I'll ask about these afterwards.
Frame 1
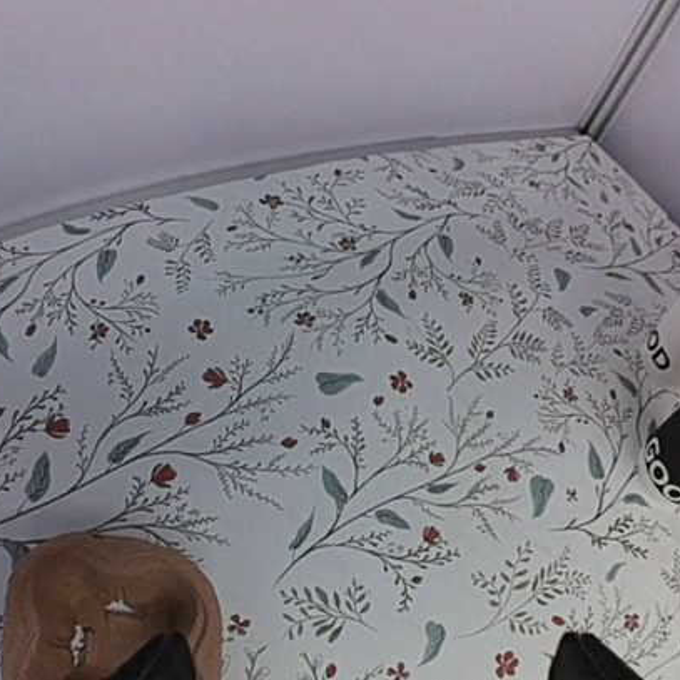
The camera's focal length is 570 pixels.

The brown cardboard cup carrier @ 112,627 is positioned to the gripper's left.
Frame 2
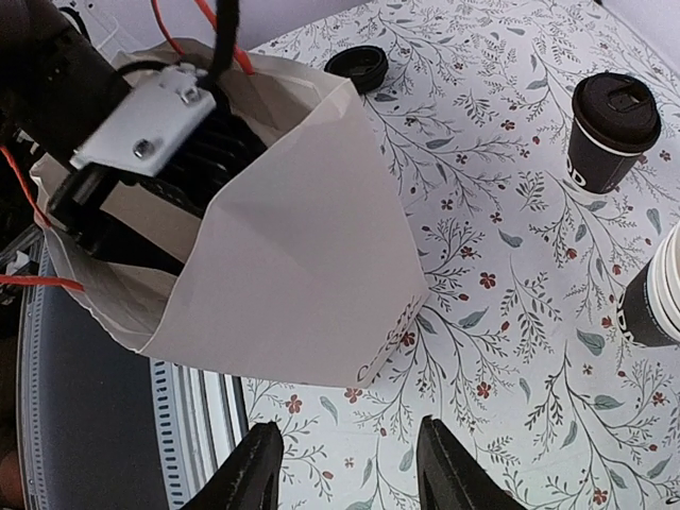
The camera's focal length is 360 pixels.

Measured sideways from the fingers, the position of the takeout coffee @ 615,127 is 22 cm right.
